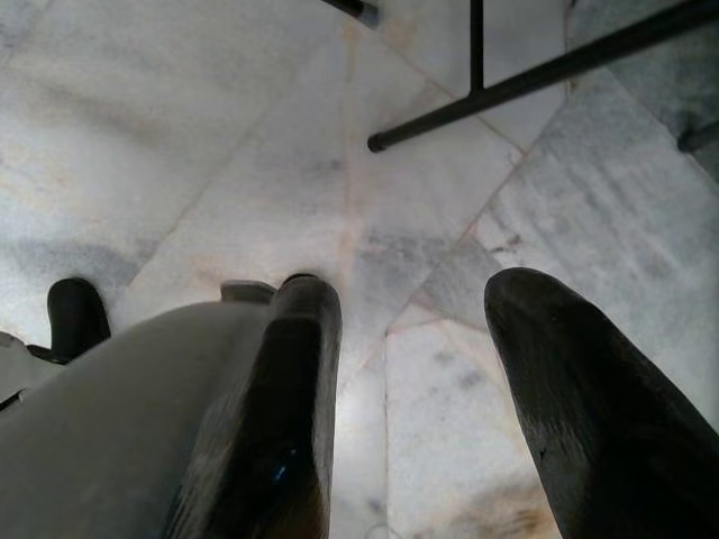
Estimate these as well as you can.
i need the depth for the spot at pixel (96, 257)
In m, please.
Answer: Roughly 0.617 m.
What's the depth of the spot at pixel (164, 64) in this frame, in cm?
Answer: Roughly 61.1 cm.
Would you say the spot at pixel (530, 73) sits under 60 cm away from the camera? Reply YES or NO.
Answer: YES.
